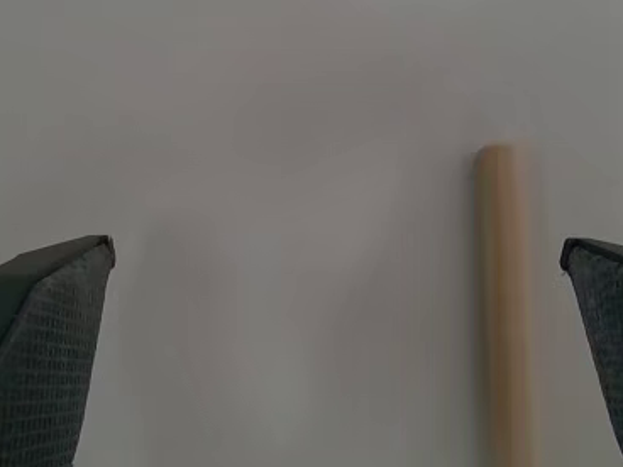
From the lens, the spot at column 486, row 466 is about 13 cm away.
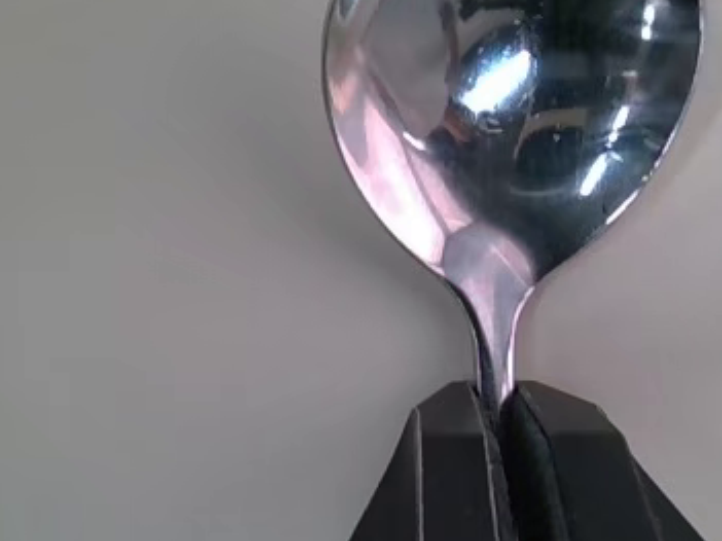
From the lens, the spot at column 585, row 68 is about 10 cm away.
